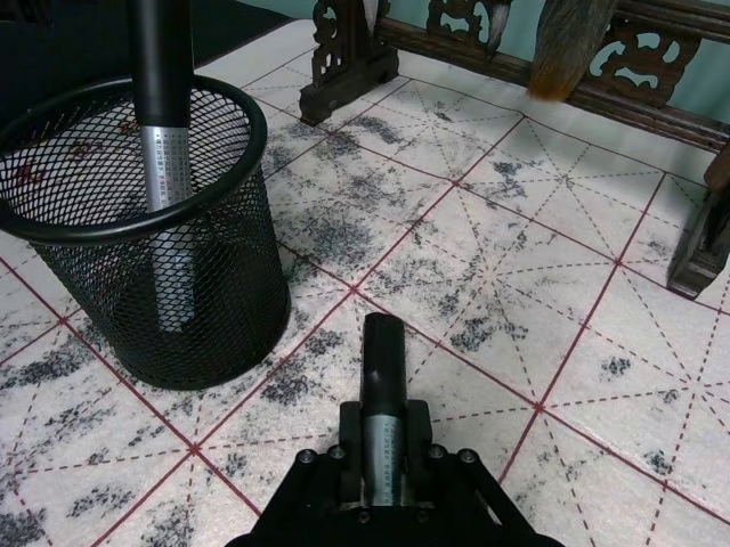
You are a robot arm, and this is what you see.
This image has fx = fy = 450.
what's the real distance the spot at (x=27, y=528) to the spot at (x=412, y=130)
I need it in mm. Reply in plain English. The direct distance between the spot at (x=27, y=528) and the spot at (x=412, y=130) works out to 294 mm.
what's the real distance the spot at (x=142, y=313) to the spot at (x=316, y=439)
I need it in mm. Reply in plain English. The direct distance between the spot at (x=142, y=313) and the spot at (x=316, y=439) works out to 82 mm.
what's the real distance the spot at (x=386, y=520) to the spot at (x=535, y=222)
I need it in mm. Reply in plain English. The direct distance between the spot at (x=386, y=520) and the spot at (x=535, y=222) works out to 197 mm.
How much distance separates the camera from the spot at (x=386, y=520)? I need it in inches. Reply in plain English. The distance between the lens and the spot at (x=386, y=520) is 4.3 in.
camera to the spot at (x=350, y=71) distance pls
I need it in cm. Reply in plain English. The distance from the camera to the spot at (x=350, y=71) is 32.6 cm.
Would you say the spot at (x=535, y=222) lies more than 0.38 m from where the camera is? no
